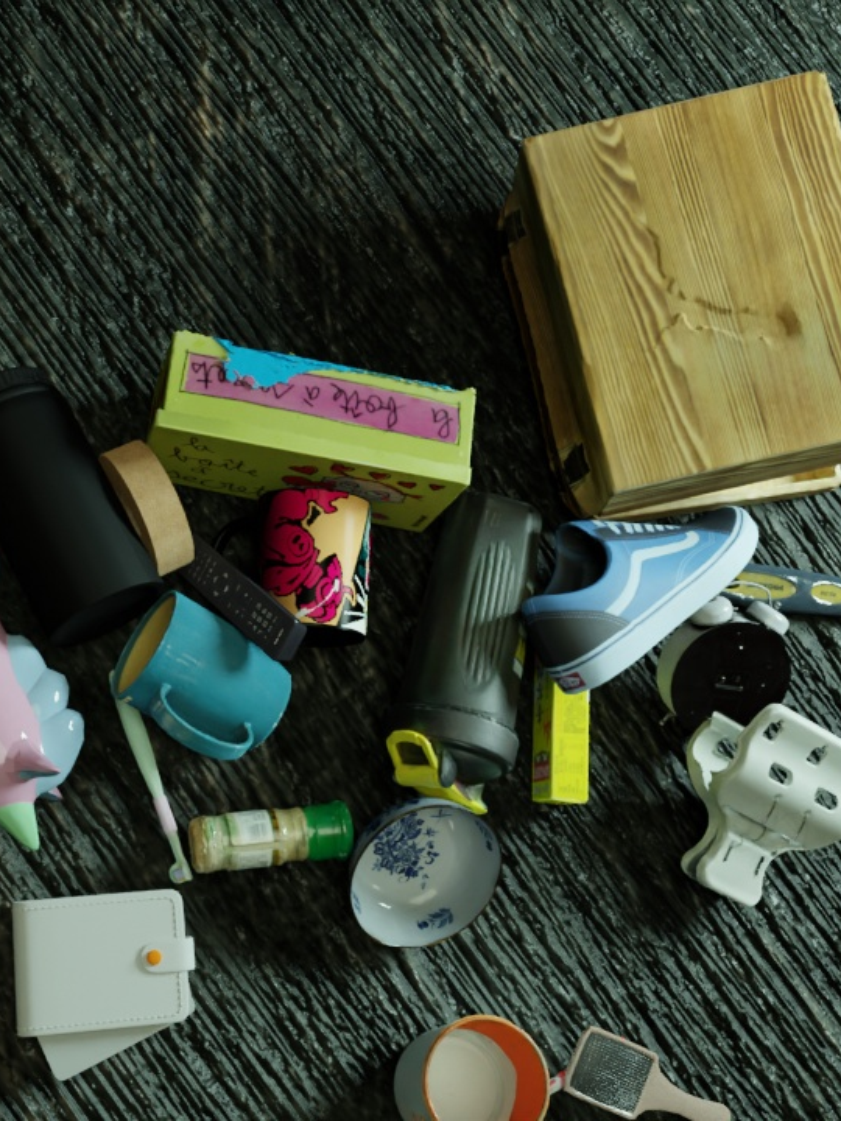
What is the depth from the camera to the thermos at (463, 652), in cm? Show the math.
Edges: (516, 500), (437, 797)
Real size across the line of sight ~ 22.1 cm
Size in pixels = sqrt((516 - 437)**2 + (797 - 500)**2) = 307 px
Focal length ~ 1430 px
Depth = focal length * real size / size in pixels = 1430 * 22.1 / 307 = 102.9 cm
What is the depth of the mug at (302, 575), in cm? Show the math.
Edges: (316, 486), (316, 643)
Real size across the line of sight ~ 11.2 cm
Size in pixels = 643 - 486 = 157 px
Depth = focal length * real size / size in pixels = 1430 * 11.2 / 157 = 102.0 cm
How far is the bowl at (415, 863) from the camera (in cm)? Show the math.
Edges: (351, 872), (500, 872)
Real size across the line of sight ~ 10.4 cm
Size in pixels = 500 - 351 = 149 px
Depth = focal length * real size / size in pixels = 1430 * 10.4 / 149 = 99.8 cm
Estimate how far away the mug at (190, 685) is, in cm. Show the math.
Edges: (131, 633), (272, 733)
Real size across the line of sight ~ 11.7 cm
Size in pixels = sqrt((272 - 131)**2 + (733 - 633)**2) = 173 px
Depth = focal length * real size / size in pixels = 1430 * 11.7 / 173 = 96.7 cm
